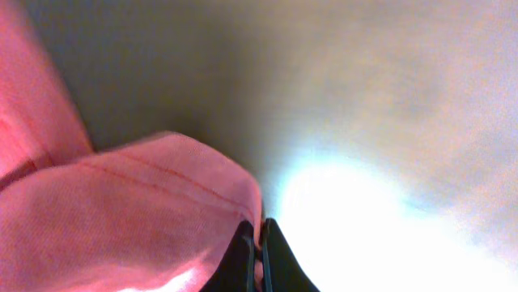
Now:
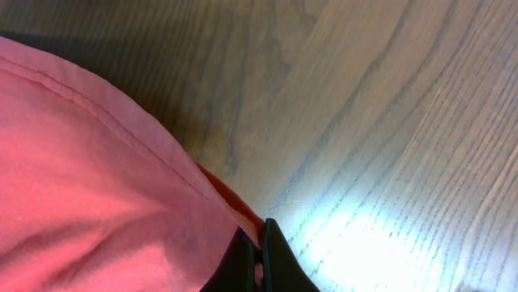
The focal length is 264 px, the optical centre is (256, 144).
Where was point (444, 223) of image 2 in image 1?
out of view
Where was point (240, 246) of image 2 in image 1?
on the gripper
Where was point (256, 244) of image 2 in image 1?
on the gripper
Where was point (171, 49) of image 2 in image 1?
out of view
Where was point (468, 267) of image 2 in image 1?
out of view
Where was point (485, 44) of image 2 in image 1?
out of view
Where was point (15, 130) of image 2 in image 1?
out of view
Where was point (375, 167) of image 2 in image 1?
out of view
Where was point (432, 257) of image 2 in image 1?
out of view
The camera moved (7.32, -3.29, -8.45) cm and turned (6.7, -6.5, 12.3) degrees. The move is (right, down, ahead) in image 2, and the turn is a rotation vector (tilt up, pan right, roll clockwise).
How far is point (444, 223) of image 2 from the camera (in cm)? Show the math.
Same point in image 1: out of view, so can't triangulate
Depth by eye ≈ 18.7 cm
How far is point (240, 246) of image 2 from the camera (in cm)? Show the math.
Same point in image 1: it moves with the camera, so can't triangulate
Depth by eye ≈ 7.2 cm
